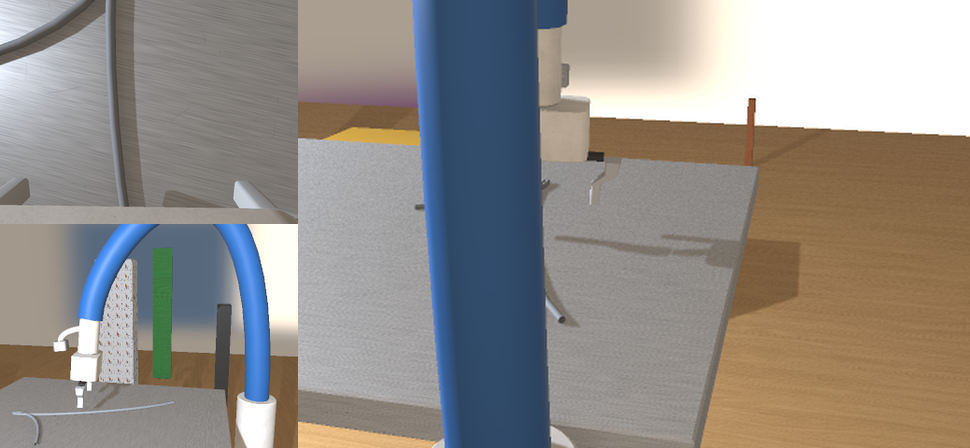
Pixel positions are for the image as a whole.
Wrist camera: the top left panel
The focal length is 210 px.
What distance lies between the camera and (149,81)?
0.138m

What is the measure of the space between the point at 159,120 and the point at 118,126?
0.090 feet

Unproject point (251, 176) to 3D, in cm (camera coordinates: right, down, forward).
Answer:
(6.9, 4.3, 13.9)

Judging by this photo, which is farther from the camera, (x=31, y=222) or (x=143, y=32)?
(x=143, y=32)

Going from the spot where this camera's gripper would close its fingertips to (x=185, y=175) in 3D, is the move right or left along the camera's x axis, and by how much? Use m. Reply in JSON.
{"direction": "right", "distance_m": 0.034}

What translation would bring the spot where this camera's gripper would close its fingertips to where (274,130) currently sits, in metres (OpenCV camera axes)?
(0.092, -0.029, 0.026)

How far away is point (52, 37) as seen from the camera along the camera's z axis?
0.457 feet

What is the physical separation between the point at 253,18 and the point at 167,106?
0.077m

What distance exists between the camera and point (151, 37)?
13.6cm

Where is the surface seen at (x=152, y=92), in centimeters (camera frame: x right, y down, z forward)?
(0.2, -1.3, 13.9)

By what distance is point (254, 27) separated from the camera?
13.1 cm

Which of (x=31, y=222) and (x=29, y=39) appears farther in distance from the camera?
(x=29, y=39)

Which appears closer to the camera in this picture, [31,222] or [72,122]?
[31,222]

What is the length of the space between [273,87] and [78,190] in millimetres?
150

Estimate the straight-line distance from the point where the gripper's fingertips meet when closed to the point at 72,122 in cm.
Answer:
6.5

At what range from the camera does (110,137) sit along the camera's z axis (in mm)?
143

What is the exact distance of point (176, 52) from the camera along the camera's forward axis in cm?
13.5

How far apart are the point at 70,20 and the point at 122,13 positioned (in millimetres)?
34

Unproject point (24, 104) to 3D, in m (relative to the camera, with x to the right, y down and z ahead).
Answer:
(-0.087, -0.005, 0.145)

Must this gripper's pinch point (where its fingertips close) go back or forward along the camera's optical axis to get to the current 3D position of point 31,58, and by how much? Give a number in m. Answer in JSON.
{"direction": "forward", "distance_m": 0.031}

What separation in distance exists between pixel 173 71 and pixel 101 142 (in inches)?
2.71

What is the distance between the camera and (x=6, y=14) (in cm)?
14.0

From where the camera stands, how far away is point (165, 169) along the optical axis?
14.3cm

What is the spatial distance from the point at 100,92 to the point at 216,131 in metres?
0.083

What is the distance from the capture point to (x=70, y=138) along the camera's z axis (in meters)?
0.145
